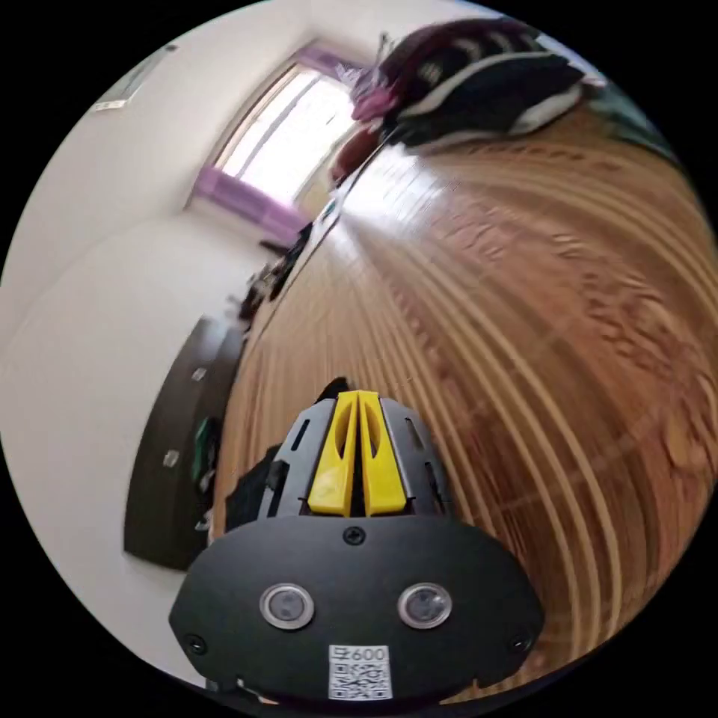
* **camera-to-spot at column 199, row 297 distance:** 96 inches
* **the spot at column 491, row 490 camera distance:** 4 inches
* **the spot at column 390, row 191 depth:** 14 inches
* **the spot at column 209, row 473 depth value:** 41 inches
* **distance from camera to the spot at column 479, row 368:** 6 inches
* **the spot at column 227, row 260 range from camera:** 126 inches
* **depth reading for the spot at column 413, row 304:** 9 inches
